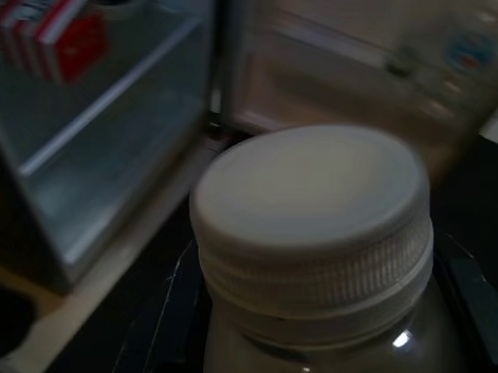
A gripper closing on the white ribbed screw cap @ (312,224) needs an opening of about 0.036 metres.
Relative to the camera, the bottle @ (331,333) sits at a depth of 0.062 metres.
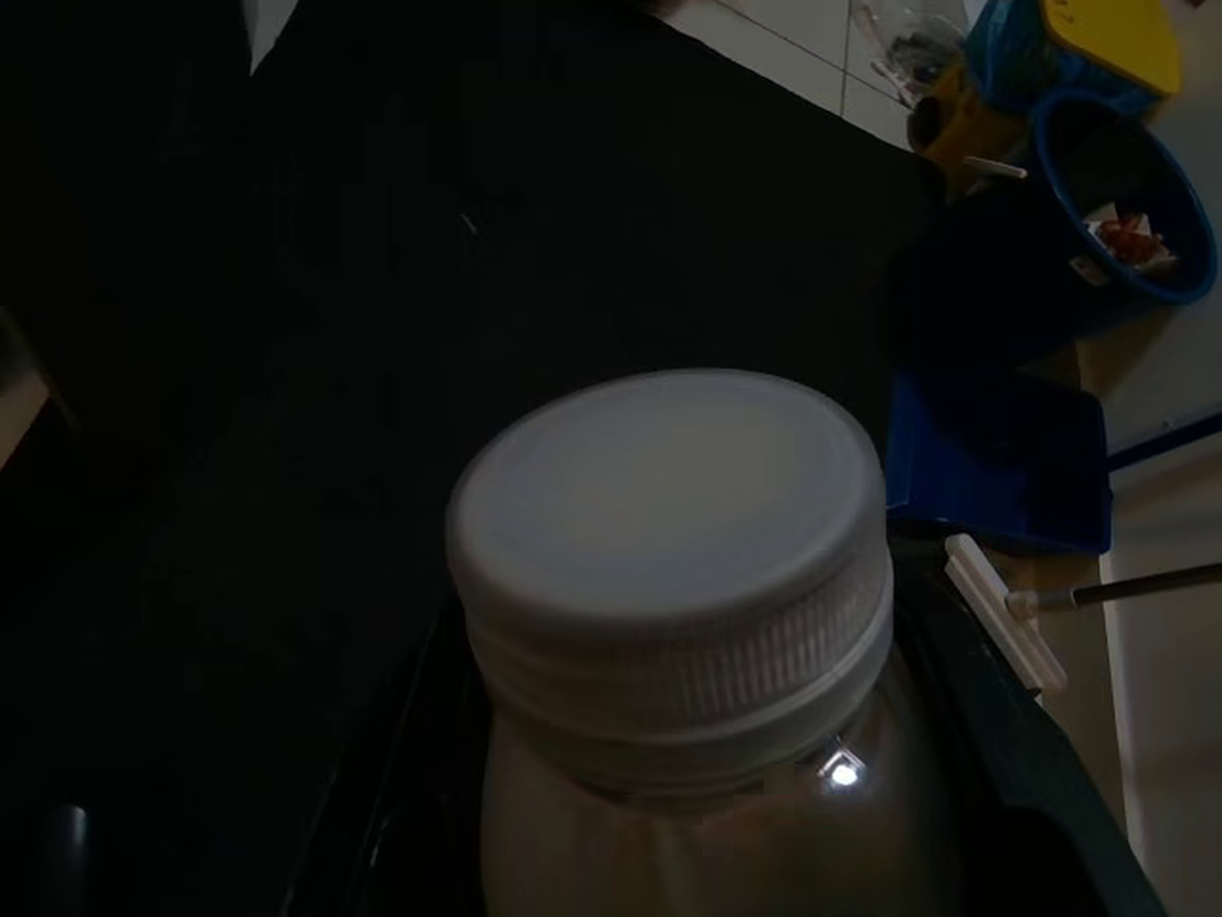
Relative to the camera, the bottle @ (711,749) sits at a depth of 0.060 metres.
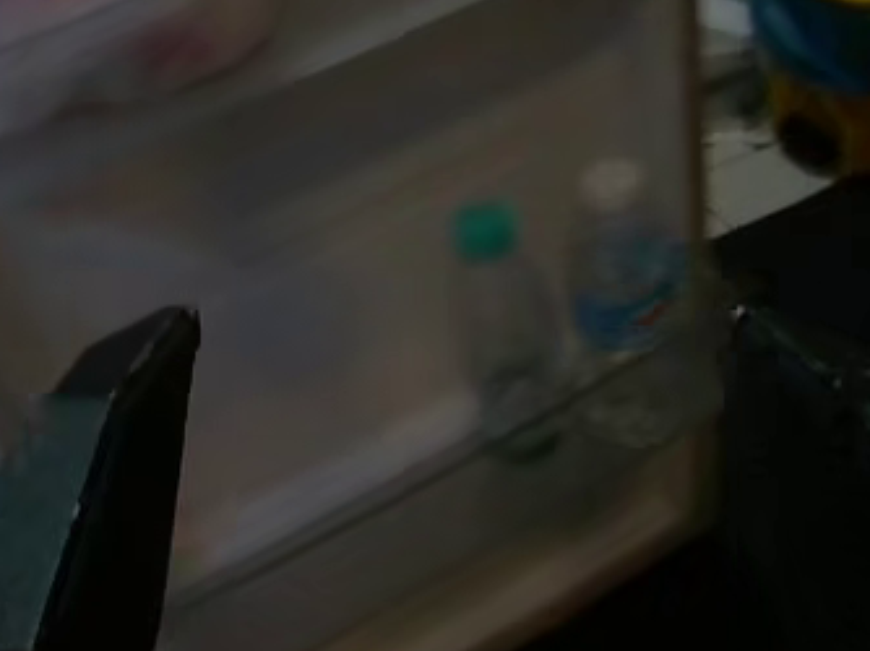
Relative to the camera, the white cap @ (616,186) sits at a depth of 0.448 metres.
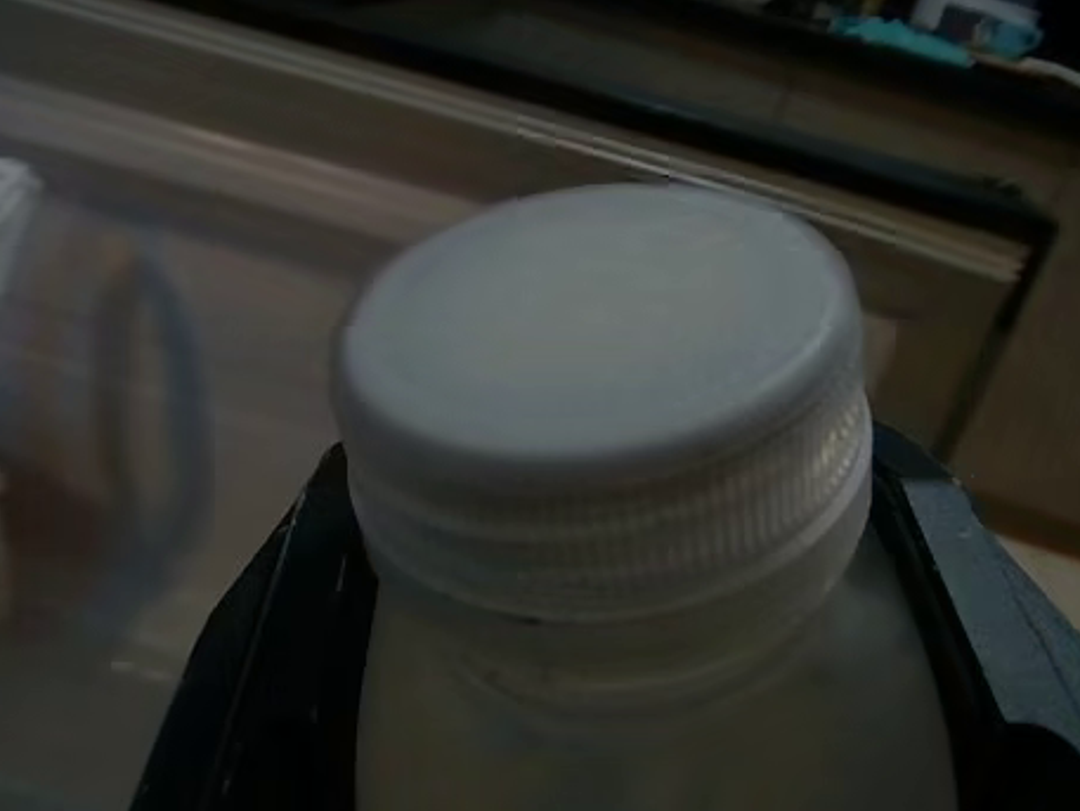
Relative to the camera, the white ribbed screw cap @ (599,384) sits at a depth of 0.063 metres.
